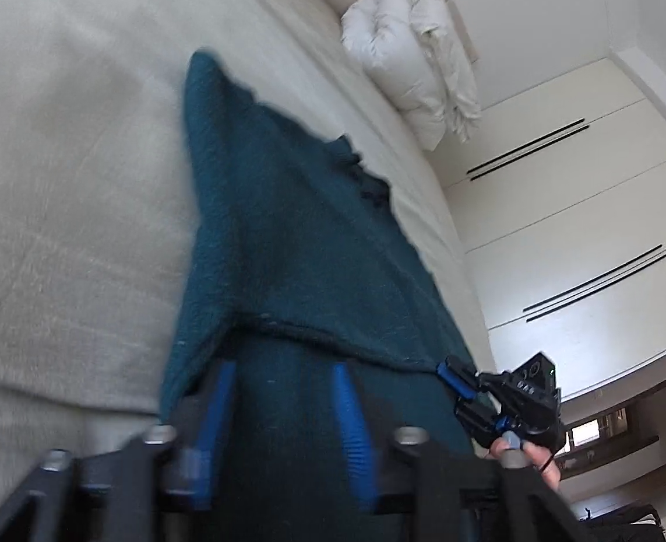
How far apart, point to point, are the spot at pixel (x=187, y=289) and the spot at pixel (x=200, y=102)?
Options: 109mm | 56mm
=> 109mm
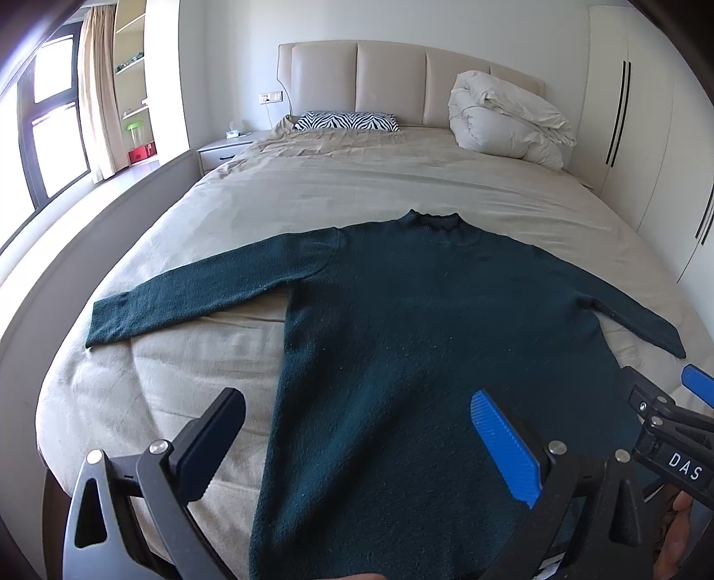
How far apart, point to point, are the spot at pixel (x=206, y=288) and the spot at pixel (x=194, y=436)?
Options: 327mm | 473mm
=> 327mm
